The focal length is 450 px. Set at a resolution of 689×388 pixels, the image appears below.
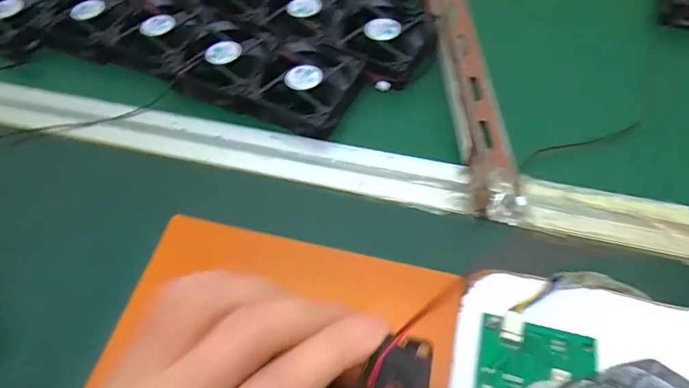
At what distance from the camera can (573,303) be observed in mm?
275

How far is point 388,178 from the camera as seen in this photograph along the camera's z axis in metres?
0.353

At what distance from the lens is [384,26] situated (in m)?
0.411

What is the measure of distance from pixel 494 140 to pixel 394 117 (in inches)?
3.93

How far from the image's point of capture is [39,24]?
44.2cm

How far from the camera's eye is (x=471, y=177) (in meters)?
0.347

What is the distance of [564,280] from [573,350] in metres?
0.041

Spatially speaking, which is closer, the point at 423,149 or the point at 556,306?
the point at 556,306

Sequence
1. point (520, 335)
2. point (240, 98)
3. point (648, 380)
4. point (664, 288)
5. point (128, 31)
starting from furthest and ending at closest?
point (128, 31), point (240, 98), point (664, 288), point (520, 335), point (648, 380)

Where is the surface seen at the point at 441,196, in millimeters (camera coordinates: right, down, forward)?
(73, 2, 342)

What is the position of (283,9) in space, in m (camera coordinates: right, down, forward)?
(-0.059, -0.178, 0.436)

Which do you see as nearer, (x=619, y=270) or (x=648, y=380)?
(x=648, y=380)

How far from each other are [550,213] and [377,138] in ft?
0.542

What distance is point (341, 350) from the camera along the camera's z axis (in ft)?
0.528

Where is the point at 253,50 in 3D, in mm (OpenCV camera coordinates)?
(-82, -130, 410)

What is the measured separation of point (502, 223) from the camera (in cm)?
32.9

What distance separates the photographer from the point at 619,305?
27.5cm

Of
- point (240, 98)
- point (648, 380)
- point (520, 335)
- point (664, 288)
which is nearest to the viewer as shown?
point (648, 380)

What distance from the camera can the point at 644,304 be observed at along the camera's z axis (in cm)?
27.6

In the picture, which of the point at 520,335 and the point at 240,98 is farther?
the point at 240,98

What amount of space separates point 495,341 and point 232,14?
0.363m

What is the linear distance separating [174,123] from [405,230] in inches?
8.81

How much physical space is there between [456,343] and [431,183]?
0.125m
